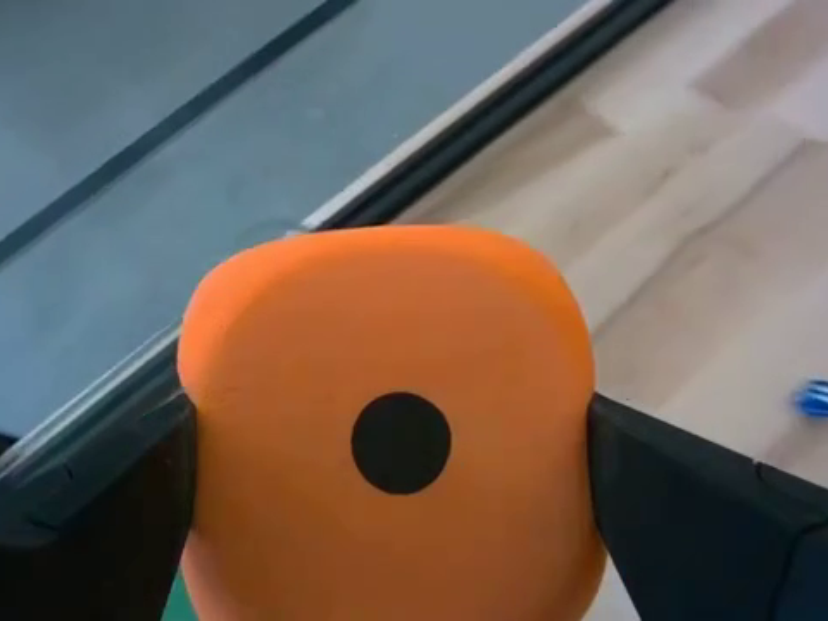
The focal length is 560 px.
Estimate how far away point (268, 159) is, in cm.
145.8
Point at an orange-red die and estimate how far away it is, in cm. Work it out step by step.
Pixel: (387, 423)
Opposite edges: (198, 428), (583, 421)
Apparent span = sqrt((583 - 198)**2 + (428 - 421)**2) = 385 px
Real span ~ 6.7 cm
Depth = focal length * real span / apparent span = 560 * 6.7 / 385 = 9.7 cm
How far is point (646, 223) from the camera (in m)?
0.325
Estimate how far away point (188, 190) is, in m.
1.475
